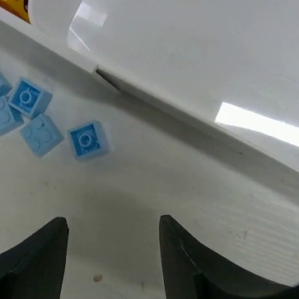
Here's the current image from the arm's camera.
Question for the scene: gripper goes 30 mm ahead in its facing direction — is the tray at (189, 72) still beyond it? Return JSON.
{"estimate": true}
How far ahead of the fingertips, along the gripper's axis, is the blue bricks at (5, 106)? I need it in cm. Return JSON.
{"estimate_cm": 6.1}
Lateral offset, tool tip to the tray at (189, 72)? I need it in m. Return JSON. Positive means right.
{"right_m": 0.037}
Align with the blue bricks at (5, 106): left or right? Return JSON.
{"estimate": "left"}
